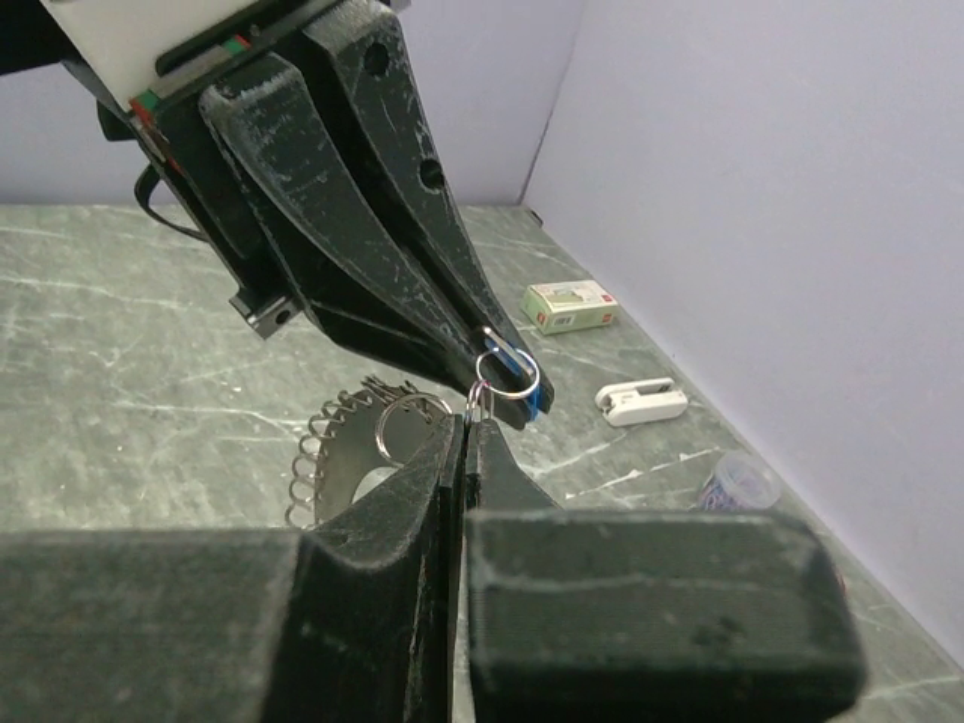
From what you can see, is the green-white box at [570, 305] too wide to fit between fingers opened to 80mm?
No
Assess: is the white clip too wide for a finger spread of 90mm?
No
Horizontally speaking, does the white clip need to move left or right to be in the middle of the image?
Left
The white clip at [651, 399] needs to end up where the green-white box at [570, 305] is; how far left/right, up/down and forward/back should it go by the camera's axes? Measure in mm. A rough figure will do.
Left: 77mm, then up: 108mm, then forward: 78mm
